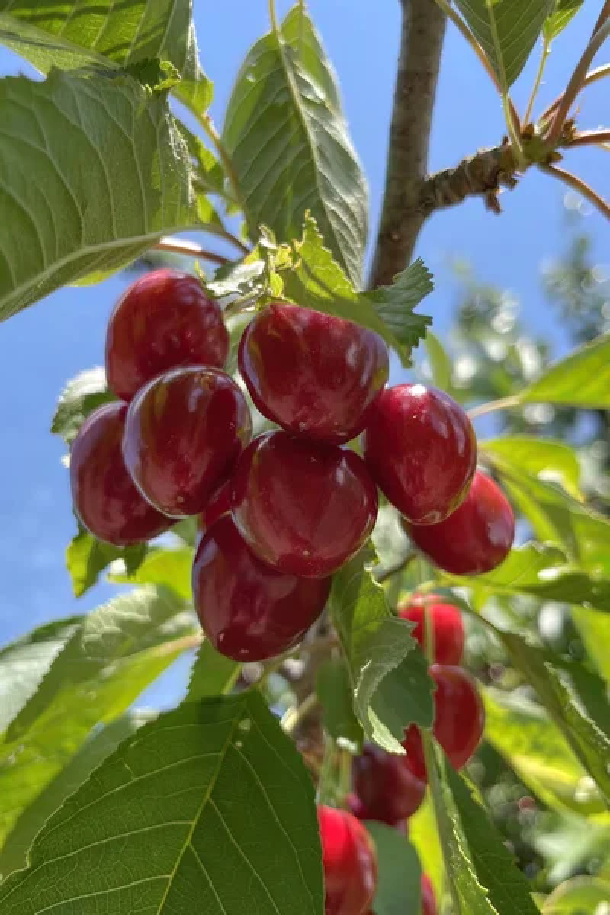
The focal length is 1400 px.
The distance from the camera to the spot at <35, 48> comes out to ten inches.
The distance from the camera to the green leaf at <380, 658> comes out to eight inches.
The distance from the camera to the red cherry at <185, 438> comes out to nine inches.
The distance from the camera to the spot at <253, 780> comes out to ten inches.
